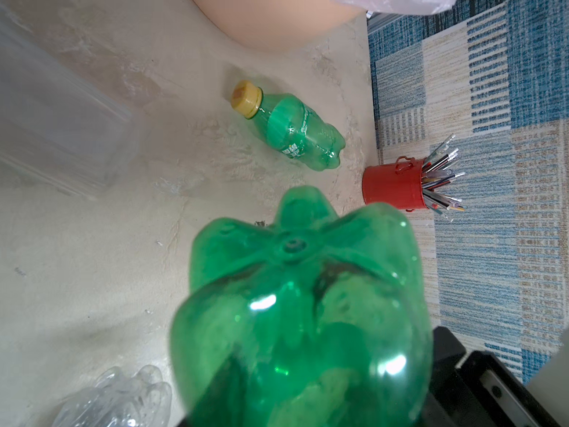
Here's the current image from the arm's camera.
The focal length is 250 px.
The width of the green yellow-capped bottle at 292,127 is 2.3 inches.
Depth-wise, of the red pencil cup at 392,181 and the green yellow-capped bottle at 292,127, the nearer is the green yellow-capped bottle.
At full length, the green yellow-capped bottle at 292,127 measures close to 6.2 inches.
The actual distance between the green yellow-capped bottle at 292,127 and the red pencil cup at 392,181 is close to 10.4 inches.
